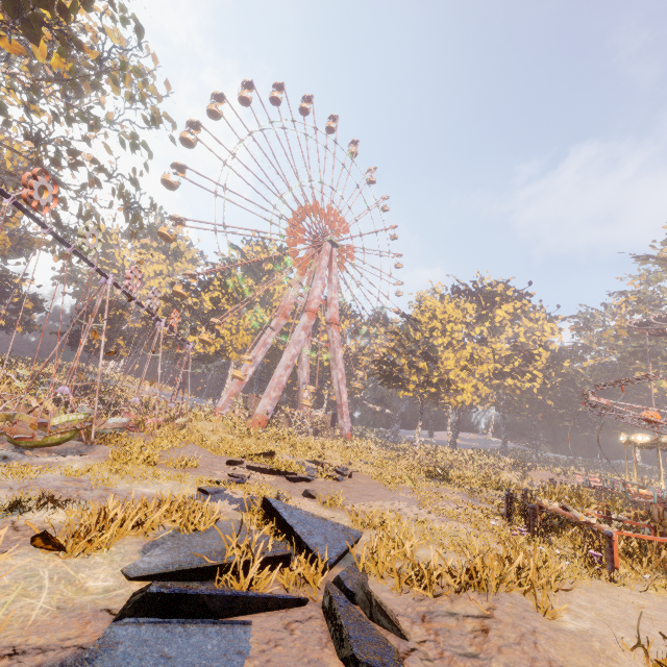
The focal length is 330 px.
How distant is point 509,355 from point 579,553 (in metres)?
48.7

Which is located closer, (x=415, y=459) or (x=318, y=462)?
(x=318, y=462)

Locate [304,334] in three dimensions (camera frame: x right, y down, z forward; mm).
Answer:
(-3462, 63, 40281)

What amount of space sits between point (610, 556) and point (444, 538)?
2672 millimetres

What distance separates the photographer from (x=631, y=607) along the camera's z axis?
14.9ft

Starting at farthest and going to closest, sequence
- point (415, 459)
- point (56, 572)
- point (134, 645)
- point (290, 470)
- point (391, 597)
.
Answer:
point (415, 459)
point (290, 470)
point (391, 597)
point (56, 572)
point (134, 645)

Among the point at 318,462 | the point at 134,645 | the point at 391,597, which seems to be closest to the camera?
the point at 134,645

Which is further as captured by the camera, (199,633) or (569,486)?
(569,486)

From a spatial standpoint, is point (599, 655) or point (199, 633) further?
point (599, 655)

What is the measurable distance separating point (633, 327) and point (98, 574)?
160 ft

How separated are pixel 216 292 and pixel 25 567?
44.6m

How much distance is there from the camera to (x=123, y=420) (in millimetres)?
15531

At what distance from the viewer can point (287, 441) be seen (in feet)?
78.1

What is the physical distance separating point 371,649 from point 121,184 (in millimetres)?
28315

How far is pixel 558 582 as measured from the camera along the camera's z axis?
15.6 feet

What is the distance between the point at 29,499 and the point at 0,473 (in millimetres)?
1709

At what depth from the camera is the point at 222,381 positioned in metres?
72.9

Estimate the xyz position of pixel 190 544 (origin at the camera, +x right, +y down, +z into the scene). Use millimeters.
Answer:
(-1986, 2924, 4621)

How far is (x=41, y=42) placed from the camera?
13055mm

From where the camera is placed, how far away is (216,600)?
10.8 feet

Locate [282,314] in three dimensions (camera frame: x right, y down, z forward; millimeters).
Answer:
(-6981, -2663, 46062)

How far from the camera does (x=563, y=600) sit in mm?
4371

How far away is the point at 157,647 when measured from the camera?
2.63 m
